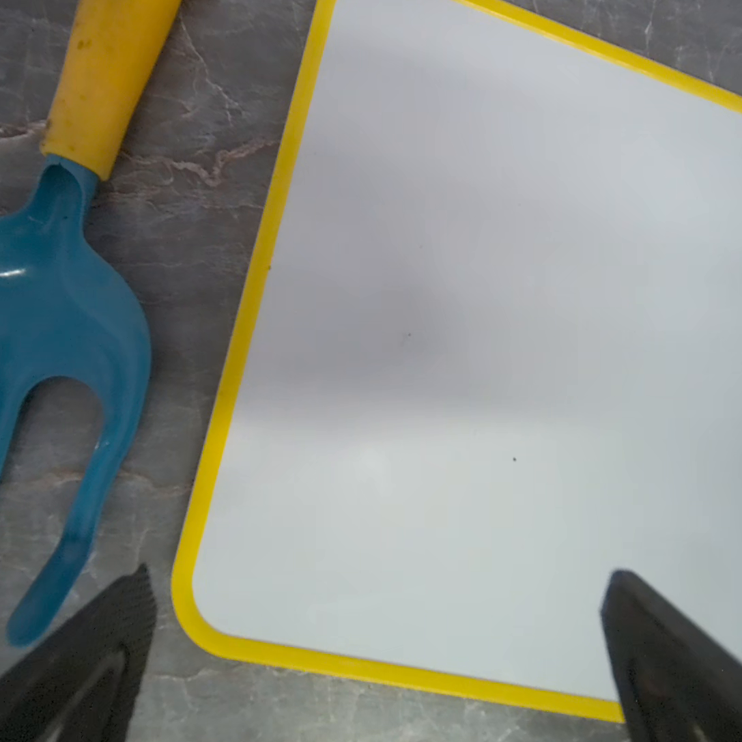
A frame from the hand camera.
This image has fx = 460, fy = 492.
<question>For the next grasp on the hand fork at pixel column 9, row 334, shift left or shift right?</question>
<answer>For the hand fork at pixel column 9, row 334, it's left.</answer>
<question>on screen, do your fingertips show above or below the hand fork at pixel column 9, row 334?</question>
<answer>The fingertips appear below the hand fork at pixel column 9, row 334 in the photo.</answer>
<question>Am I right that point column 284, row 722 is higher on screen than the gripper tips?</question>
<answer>No.</answer>
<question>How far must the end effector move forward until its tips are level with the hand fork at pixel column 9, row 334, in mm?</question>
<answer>Approximately 52 mm.</answer>
